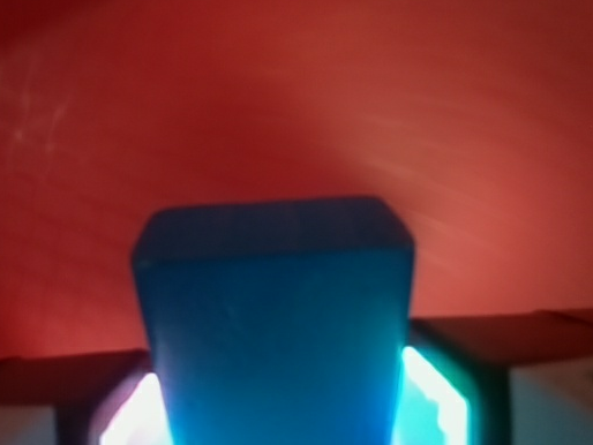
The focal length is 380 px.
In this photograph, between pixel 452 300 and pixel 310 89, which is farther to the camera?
pixel 452 300

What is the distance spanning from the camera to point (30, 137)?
0.254 ft

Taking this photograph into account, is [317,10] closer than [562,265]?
Yes

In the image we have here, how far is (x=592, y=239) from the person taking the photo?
0.326 feet

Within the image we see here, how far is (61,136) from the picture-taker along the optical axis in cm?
7.8

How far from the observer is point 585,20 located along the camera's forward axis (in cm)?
8.0

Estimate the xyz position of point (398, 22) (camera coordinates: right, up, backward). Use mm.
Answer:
(21, 41, -77)

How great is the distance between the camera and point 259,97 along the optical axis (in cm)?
8.0

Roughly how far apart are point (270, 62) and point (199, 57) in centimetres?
1.5

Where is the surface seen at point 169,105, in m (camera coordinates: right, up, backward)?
(-0.027, 0.025, -0.079)

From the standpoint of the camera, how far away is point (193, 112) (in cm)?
8.0

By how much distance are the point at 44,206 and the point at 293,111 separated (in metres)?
0.06

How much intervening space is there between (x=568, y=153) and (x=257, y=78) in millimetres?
76

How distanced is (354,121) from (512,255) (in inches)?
2.16

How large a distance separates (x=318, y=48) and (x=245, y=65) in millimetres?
15

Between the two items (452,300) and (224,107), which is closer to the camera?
(224,107)

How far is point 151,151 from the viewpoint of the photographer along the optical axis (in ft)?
0.27

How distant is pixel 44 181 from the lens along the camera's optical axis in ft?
0.27

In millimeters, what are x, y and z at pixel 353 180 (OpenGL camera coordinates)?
(13, 10, -88)

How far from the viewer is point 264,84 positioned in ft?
0.26

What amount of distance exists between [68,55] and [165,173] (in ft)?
0.10
